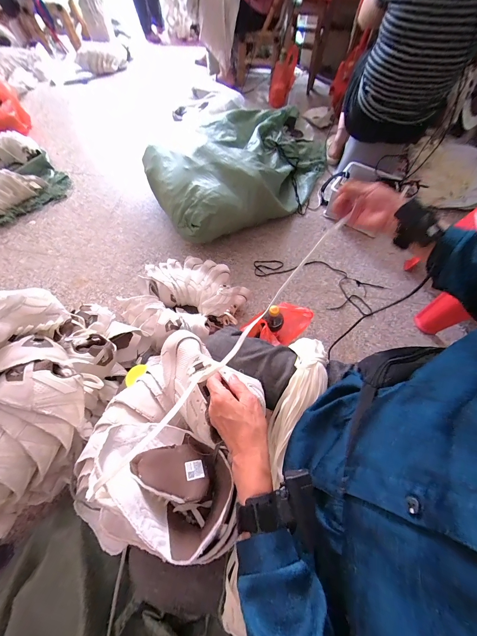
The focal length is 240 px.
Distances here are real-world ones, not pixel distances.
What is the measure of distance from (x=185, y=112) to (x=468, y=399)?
1.80 metres

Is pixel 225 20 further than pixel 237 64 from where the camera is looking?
No

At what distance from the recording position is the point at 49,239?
46.47 inches

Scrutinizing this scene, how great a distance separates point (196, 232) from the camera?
0.96m

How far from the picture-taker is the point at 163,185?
1.01 m

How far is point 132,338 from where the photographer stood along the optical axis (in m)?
0.74

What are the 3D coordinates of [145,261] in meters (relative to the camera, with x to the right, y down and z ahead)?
(-0.438, -0.263, 1.115)

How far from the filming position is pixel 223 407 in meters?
0.32

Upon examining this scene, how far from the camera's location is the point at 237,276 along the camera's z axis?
1061 mm

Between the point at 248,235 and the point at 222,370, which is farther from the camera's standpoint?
the point at 248,235

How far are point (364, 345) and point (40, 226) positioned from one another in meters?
1.64

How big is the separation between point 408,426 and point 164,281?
83.1 cm

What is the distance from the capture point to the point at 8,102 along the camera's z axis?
4.684 feet

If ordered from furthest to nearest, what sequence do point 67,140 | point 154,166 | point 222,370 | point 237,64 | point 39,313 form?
point 237,64
point 67,140
point 154,166
point 39,313
point 222,370

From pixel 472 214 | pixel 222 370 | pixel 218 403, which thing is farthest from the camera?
pixel 472 214

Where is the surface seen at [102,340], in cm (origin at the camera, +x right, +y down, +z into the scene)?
(-33.1, 5.4, 58.0)

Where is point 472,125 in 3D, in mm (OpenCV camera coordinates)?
(1257, -1039, 1279)

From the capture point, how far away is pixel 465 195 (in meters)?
1.18

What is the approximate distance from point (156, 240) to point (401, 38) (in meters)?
1.15

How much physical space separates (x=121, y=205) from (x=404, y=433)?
1496 millimetres

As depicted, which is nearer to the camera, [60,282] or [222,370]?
[222,370]

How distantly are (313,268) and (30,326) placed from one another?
3.229 ft

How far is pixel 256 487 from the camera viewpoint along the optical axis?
0.26 meters
